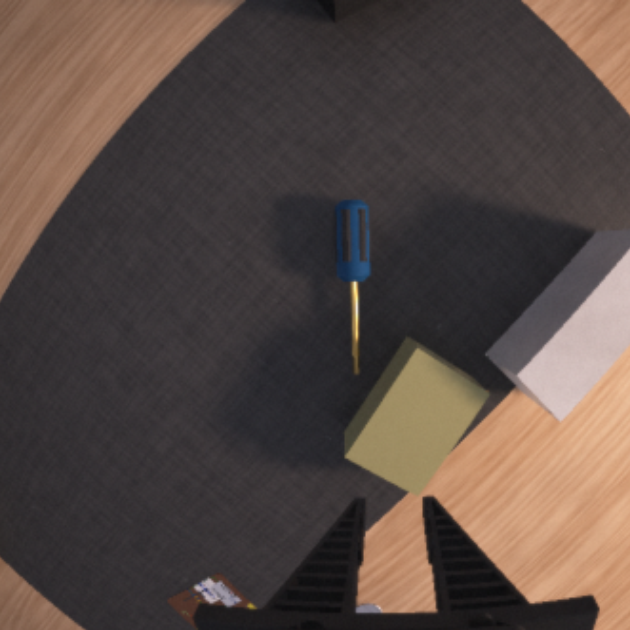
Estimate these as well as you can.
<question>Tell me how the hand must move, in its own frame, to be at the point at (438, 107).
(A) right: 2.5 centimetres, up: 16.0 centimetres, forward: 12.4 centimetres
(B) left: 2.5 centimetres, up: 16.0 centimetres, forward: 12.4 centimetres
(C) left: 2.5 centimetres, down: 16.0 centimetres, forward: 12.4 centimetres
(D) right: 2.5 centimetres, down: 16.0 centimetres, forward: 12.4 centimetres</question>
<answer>(A) right: 2.5 centimetres, up: 16.0 centimetres, forward: 12.4 centimetres</answer>
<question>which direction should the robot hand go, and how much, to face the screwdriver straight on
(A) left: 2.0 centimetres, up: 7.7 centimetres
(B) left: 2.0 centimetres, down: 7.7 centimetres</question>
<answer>(A) left: 2.0 centimetres, up: 7.7 centimetres</answer>
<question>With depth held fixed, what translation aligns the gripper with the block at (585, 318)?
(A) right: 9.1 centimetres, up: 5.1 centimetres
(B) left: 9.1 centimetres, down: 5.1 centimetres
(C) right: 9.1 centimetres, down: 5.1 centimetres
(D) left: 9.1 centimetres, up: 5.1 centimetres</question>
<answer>(A) right: 9.1 centimetres, up: 5.1 centimetres</answer>
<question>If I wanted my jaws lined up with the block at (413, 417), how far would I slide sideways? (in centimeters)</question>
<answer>Right: 1.1 centimetres</answer>
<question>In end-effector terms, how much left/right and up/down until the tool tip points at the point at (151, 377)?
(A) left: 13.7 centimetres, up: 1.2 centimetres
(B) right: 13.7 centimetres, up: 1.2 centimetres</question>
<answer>(A) left: 13.7 centimetres, up: 1.2 centimetres</answer>
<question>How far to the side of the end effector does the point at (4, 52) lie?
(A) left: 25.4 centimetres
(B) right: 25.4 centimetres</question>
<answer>(A) left: 25.4 centimetres</answer>
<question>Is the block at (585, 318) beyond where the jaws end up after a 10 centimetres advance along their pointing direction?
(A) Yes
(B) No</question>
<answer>(B) No</answer>
